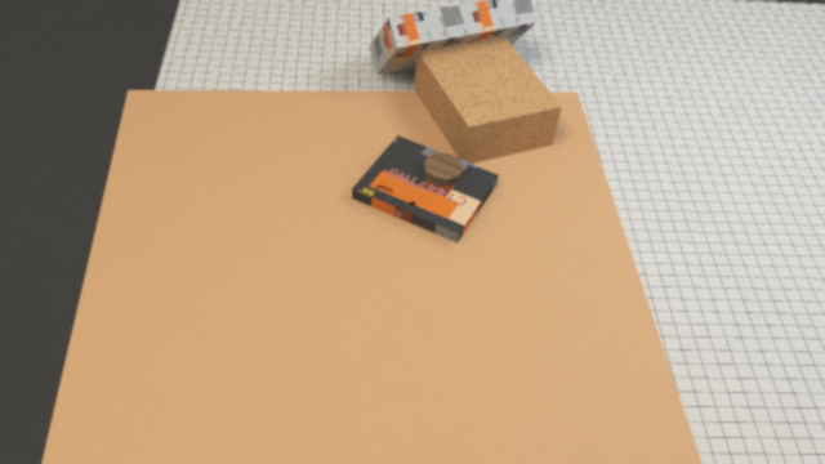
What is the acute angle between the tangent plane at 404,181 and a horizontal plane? 0 deg
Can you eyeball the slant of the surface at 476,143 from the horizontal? 90 deg
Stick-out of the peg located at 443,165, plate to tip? 8 millimeters
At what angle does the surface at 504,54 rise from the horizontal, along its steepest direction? 0 deg
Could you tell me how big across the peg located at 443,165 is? 30 millimeters
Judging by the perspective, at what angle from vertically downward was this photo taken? 44 deg
